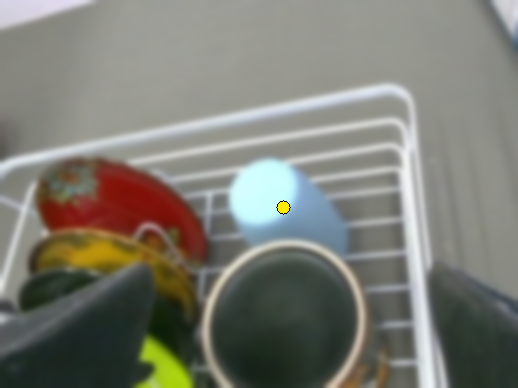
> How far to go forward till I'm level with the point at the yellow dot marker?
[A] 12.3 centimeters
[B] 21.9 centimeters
A
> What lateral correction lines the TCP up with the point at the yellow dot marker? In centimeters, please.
0.8 centimeters left
